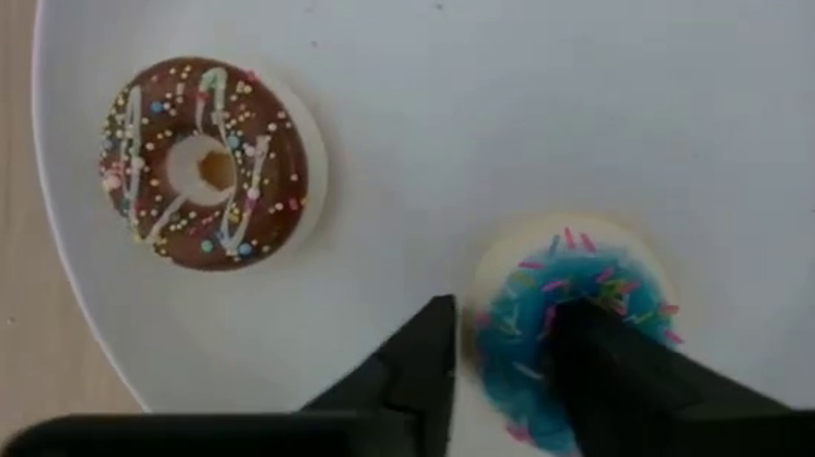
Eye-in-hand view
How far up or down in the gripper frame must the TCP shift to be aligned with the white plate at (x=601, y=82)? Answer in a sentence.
Measured in the wrist cam image, the white plate at (x=601, y=82)'s vertical distance from the end effector's aim line is 4.8 cm up.
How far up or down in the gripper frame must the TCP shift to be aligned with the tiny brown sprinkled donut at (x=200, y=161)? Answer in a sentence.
Measured in the wrist cam image, the tiny brown sprinkled donut at (x=200, y=161)'s vertical distance from the end effector's aim line is 3.2 cm up.
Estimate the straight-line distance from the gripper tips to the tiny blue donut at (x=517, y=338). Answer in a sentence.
Measured from the fingertips, the tiny blue donut at (x=517, y=338) is 1.5 cm away.
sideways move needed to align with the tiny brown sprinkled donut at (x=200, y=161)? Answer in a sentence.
The lateral offset of the tiny brown sprinkled donut at (x=200, y=161) from the gripper fingertips is 6.5 cm to the left.
